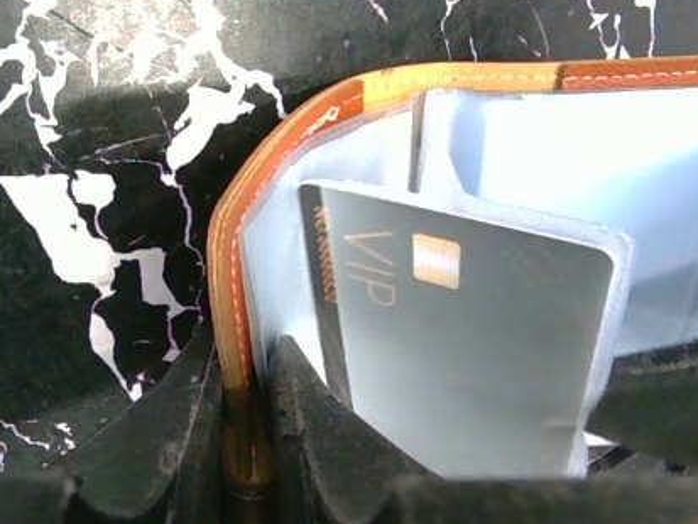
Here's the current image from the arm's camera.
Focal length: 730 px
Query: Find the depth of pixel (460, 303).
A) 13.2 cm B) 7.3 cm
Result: A)
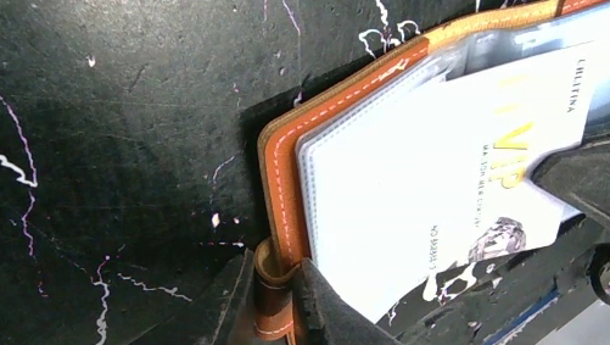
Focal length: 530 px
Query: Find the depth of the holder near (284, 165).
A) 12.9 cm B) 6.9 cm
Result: A)
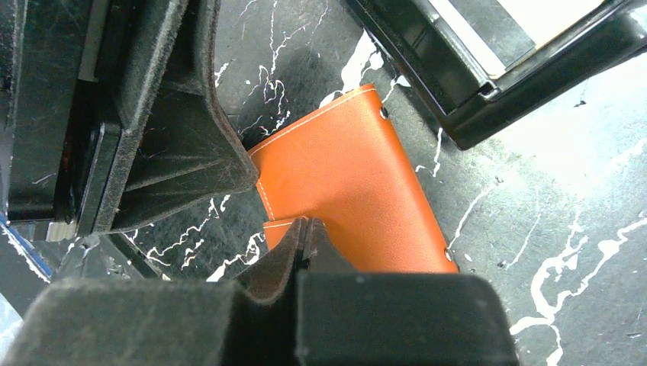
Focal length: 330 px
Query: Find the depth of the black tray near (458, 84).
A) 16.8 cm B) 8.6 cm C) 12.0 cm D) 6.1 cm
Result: C)
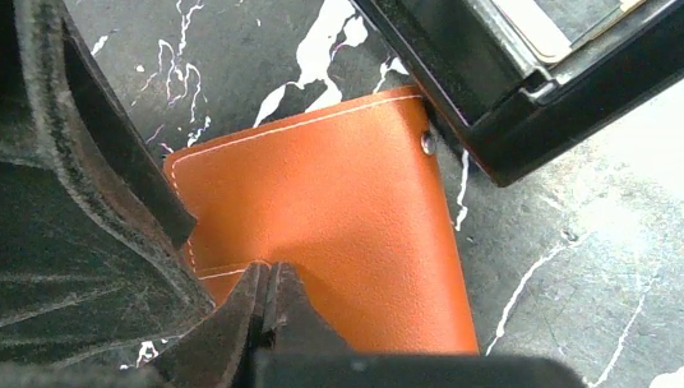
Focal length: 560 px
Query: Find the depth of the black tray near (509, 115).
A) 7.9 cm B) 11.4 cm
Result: B)
